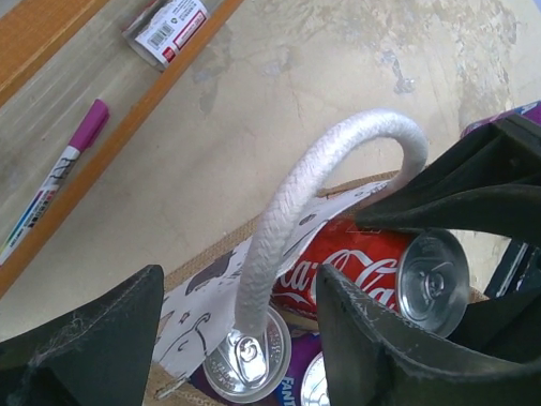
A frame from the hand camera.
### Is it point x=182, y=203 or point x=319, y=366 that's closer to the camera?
point x=319, y=366

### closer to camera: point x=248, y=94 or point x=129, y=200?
point x=129, y=200

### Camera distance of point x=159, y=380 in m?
0.184

